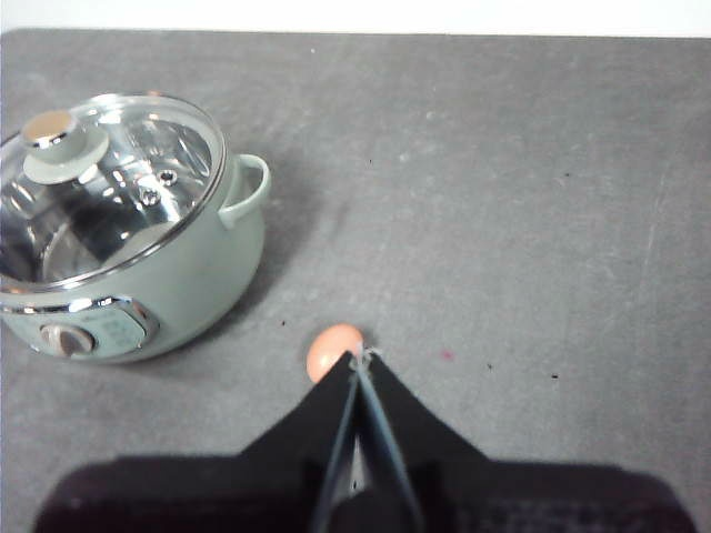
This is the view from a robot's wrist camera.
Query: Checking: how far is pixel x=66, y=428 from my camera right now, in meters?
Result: 0.444 meters
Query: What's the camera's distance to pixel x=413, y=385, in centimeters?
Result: 42.9 centimeters
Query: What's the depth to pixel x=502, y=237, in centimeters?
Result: 51.1 centimeters
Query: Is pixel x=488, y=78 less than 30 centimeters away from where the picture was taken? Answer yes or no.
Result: No
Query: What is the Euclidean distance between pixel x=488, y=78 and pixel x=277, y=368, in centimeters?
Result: 47.5 centimeters
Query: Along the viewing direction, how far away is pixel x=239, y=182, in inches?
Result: 17.2 inches
